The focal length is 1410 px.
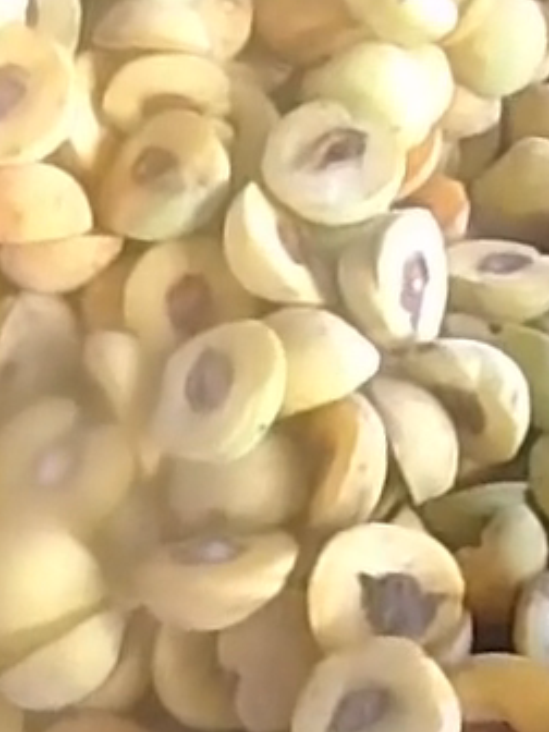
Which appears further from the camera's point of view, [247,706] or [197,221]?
[197,221]

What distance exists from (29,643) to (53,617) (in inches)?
0.56

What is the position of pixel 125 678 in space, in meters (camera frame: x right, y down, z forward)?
(-0.062, 0.130, 0.585)

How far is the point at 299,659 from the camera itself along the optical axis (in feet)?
1.86

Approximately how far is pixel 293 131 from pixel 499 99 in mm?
166

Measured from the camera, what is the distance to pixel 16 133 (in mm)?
597

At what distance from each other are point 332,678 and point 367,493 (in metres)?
0.08

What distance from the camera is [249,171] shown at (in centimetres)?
65.6

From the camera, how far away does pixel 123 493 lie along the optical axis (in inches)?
22.73

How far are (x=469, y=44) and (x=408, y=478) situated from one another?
24.7 cm

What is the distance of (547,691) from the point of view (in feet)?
1.83

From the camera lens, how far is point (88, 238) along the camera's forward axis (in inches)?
24.25

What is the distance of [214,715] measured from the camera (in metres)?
0.57

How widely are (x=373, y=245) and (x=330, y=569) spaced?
0.15m

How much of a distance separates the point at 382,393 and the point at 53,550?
15.3 cm

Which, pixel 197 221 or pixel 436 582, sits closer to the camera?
pixel 436 582

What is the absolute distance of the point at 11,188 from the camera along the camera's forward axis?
0.59 m

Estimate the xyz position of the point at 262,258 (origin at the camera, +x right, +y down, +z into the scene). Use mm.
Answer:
(-5, -46, 599)

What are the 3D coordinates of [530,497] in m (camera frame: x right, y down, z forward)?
(0.114, 0.058, 0.625)

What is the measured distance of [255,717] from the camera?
56.8 centimetres
